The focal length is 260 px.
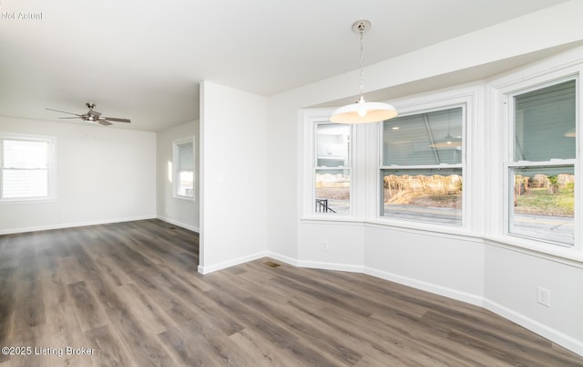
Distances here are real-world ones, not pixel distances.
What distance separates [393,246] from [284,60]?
2600 mm

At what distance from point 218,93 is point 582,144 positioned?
150 inches

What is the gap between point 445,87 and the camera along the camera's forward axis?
287 cm

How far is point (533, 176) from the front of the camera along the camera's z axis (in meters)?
2.39

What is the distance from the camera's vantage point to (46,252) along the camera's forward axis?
4414 mm

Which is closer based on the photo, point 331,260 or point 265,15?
point 265,15

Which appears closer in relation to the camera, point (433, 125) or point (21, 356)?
point (21, 356)

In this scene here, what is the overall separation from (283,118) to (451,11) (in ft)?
8.01

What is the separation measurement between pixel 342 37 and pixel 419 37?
744mm

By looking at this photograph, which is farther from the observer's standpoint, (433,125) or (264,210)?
(264,210)

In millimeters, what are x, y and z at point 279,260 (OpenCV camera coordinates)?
(-194, 1216, 4055)

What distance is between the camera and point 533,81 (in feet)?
7.49

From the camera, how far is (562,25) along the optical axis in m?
1.96

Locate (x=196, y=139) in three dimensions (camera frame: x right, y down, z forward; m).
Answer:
(-2.25, -1.04, 6.07)

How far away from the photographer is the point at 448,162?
117 inches

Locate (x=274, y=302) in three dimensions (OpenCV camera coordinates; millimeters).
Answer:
(-180, 1267, 2736)

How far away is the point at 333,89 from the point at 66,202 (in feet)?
22.9

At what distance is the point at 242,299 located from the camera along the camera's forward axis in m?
2.80

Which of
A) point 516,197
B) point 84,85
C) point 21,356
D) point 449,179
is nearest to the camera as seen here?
point 21,356

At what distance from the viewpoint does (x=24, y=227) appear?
586 cm

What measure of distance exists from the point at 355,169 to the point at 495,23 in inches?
79.0

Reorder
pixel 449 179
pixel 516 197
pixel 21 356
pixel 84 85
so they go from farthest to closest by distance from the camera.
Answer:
pixel 84 85 → pixel 449 179 → pixel 516 197 → pixel 21 356

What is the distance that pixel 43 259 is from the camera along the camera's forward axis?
13.3 feet
